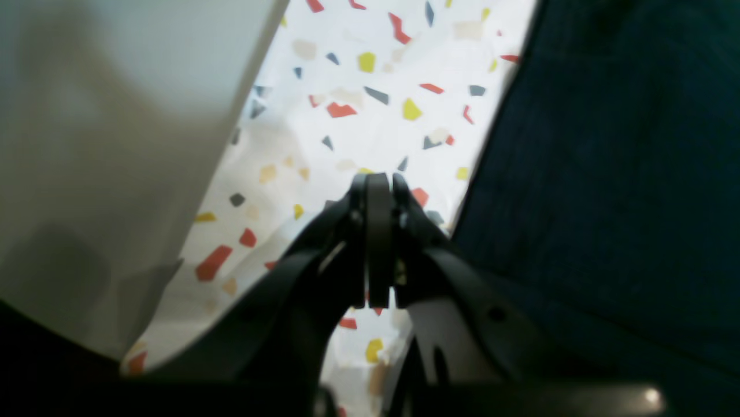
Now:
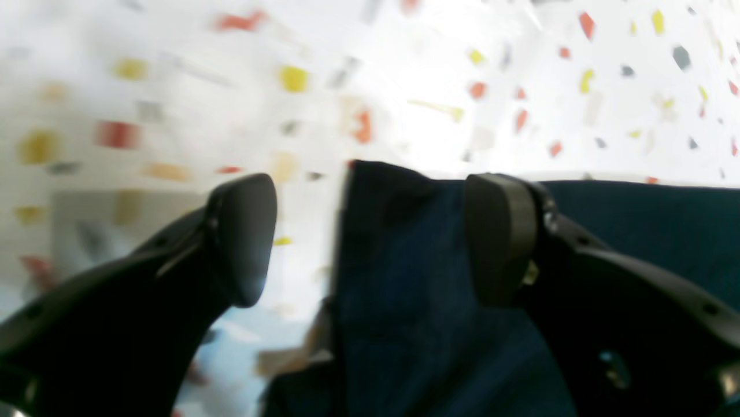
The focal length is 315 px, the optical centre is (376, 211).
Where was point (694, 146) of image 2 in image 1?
out of view
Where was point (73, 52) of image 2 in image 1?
out of view
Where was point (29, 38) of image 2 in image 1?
out of view
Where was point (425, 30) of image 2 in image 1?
out of view
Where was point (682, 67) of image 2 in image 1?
out of view
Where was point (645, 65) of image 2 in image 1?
out of view
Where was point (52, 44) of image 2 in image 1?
out of view
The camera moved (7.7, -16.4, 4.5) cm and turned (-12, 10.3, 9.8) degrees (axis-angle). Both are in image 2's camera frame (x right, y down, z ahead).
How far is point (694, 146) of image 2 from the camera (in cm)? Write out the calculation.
In image 1: out of view, so can't triangulate
Estimated depth ≈ 16.8 cm
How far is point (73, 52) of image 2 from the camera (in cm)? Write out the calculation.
In image 1: out of view, so can't triangulate
Estimated depth ≈ 10.5 cm
